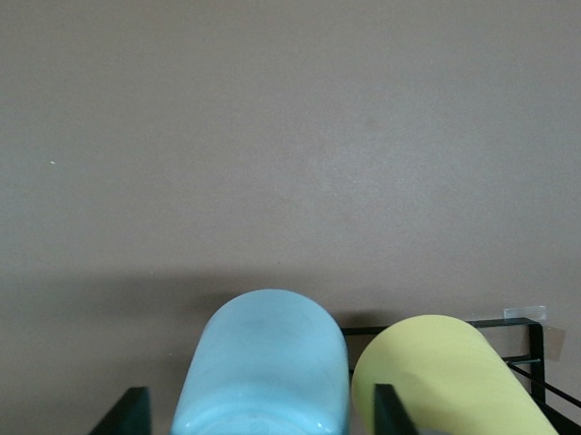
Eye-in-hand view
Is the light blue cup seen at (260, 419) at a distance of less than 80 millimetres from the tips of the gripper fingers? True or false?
True

